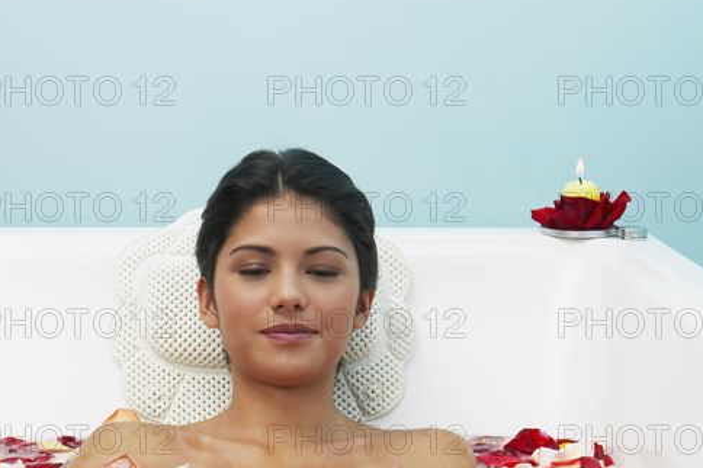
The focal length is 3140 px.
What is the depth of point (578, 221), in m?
3.14
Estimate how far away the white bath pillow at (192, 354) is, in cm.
299.7
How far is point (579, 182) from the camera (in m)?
3.17
